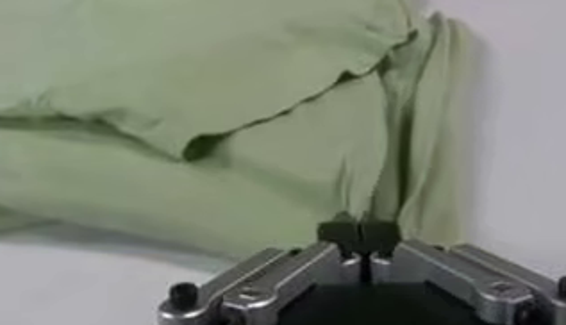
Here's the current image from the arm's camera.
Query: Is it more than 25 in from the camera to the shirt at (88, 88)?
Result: No
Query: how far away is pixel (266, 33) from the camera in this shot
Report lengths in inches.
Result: 15.4 in
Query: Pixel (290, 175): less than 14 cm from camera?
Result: No
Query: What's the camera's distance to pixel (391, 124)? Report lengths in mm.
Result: 306 mm
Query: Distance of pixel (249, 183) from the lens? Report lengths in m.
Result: 0.286 m
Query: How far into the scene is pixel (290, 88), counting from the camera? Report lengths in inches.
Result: 13.3 in
